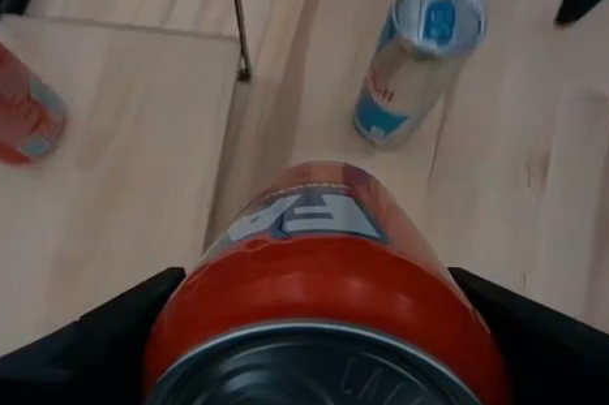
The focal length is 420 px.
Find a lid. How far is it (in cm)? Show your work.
Location: (292, 384)
Edges: (158, 384), (463, 384)
Span in the image = 463 - 158 = 305 px
Actual span ~ 4.5 cm
Distance from the camera = focal length * actual span / span in the image = 420 * 4.5 / 305 = 6.2 cm
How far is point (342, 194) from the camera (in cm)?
9.8
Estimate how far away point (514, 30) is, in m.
0.364
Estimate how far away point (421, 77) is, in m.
0.239
